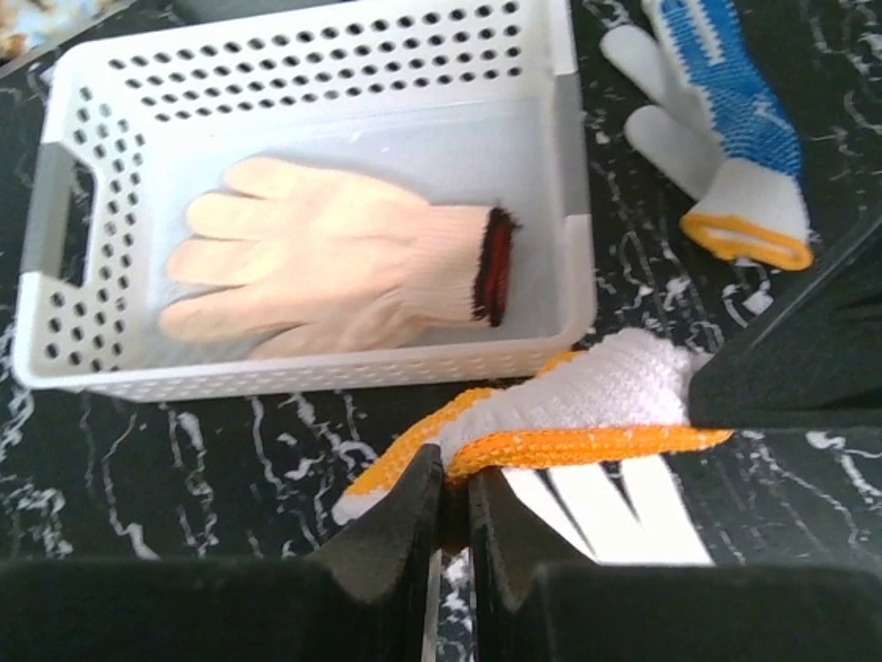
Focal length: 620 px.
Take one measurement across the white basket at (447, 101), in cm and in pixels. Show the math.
Physical span ≈ 29.9 cm
Edges: (30, 216), (585, 178)
Apparent span = sqrt((585 - 30)^2 + (216 - 178)^2) = 556 px
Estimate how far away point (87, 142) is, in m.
0.367
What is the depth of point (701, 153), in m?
0.366
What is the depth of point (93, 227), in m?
0.371
